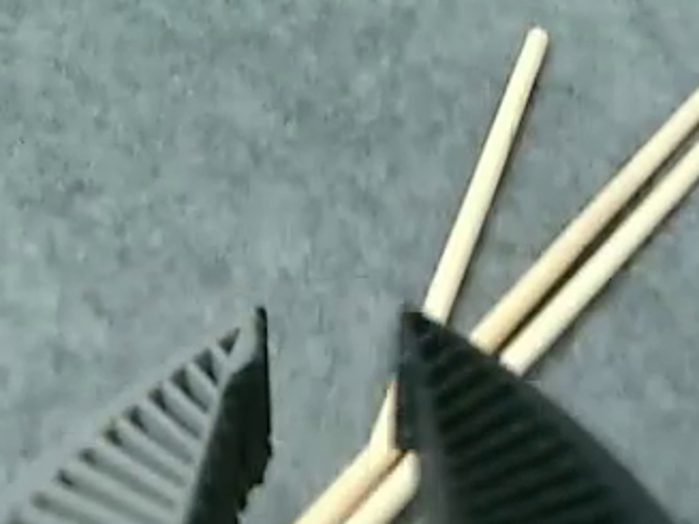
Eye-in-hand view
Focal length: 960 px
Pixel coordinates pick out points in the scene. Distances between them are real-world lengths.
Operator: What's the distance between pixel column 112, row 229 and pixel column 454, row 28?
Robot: around 10.4 cm
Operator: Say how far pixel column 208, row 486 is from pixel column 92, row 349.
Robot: around 11.9 cm
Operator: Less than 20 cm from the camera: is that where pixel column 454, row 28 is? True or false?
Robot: false
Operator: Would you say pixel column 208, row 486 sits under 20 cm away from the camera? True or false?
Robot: true
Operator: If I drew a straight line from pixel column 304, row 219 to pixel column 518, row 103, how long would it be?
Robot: around 6.2 cm
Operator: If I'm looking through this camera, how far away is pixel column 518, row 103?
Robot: around 23.7 cm
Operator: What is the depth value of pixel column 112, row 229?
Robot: around 22.3 cm
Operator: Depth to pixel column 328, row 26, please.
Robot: around 25.5 cm
